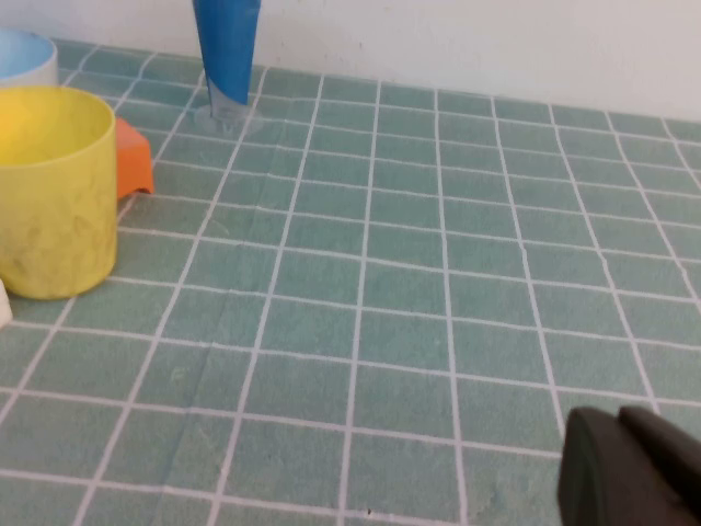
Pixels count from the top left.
what is distance of the spot at pixel column 666, row 433 to the camera
Options: 34 millimeters | 100 millimeters | 70 millimeters | 49 millimeters
Answer: 100 millimeters
Camera-wise, the spot at pixel column 411, row 92 or the spot at pixel column 601, row 380, which is closer?
Options: the spot at pixel column 411, row 92 | the spot at pixel column 601, row 380
Answer: the spot at pixel column 601, row 380
So how far away from us is the spot at pixel column 514, row 486 in this picture?
Options: 167 millimeters | 288 millimeters
Answer: 288 millimeters
How far back from the lens is the spot at pixel column 662, row 272?
Options: 221 millimeters | 412 millimeters
Answer: 412 millimeters
